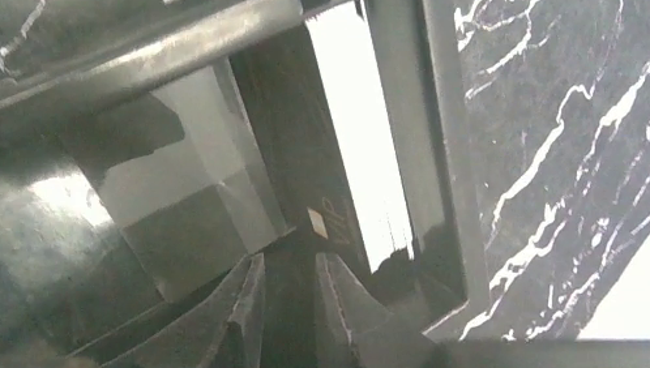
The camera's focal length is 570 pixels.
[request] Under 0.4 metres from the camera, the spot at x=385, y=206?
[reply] yep
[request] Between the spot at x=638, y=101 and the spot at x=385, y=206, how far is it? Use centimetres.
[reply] 22.5 centimetres
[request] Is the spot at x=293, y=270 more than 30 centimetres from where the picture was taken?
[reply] nope
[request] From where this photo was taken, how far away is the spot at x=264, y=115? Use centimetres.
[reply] 19.2 centimetres
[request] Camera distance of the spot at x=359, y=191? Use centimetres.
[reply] 16.3 centimetres
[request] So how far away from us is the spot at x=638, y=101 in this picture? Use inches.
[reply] 12.7 inches
